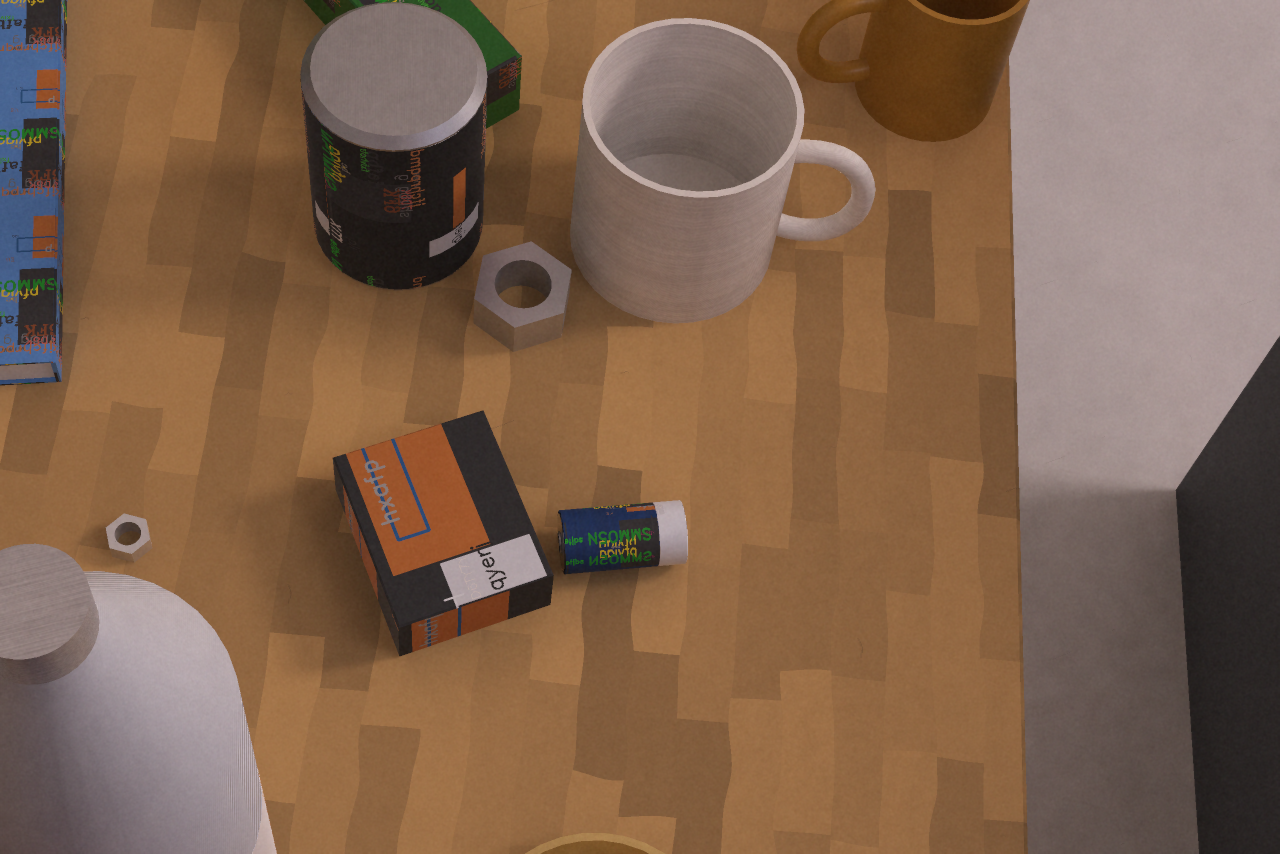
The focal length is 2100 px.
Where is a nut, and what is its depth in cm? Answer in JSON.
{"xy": [528, 273], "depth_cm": 91.1}
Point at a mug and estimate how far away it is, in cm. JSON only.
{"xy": [920, 60], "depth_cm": 93.0}
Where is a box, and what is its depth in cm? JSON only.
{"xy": [442, 532], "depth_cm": 82.7}
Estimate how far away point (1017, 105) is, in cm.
183.3
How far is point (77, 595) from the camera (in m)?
0.50
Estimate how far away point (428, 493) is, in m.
0.83
